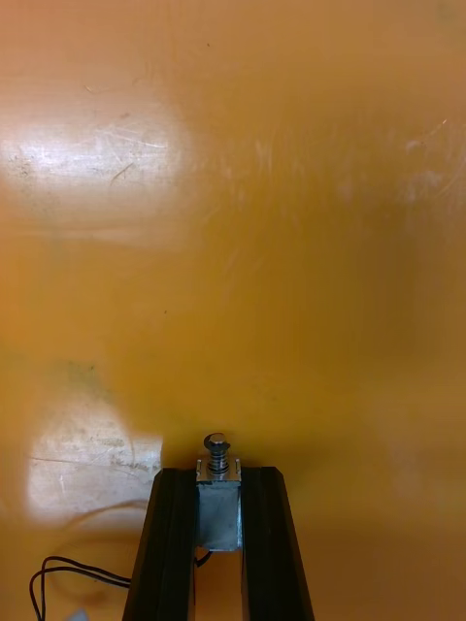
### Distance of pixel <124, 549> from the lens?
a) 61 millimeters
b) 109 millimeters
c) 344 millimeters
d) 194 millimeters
b

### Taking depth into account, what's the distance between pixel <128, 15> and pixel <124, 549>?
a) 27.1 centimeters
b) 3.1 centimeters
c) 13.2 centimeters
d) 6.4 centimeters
c

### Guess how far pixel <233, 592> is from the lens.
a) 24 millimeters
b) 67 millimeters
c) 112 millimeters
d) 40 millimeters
c

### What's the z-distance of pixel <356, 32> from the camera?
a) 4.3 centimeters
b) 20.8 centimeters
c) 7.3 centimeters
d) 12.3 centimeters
c

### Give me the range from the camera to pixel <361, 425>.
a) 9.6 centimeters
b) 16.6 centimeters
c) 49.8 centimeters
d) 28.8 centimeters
a

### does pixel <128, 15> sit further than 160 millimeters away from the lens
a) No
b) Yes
a

